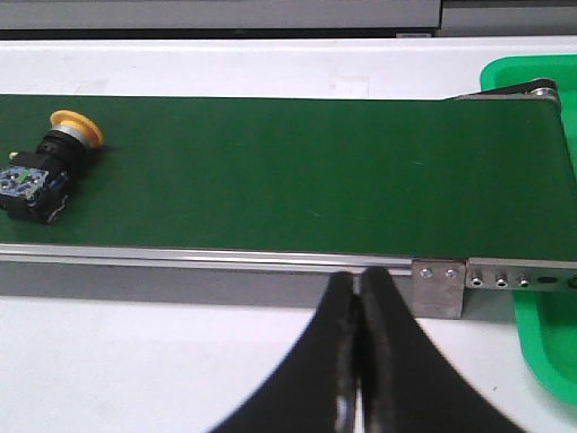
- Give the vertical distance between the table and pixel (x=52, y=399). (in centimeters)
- roughly 0.0 centimeters
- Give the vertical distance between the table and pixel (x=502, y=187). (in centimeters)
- roughly 6.6 centimeters
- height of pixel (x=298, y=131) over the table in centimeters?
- roughly 6.7 centimeters
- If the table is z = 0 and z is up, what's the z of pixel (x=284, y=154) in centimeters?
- roughly 6.7 centimeters
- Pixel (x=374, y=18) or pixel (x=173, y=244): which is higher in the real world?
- pixel (x=173, y=244)
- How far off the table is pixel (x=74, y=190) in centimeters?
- roughly 6.7 centimeters
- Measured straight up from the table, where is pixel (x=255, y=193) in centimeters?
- roughly 6.7 centimeters
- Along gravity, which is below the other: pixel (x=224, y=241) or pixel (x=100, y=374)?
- pixel (x=100, y=374)
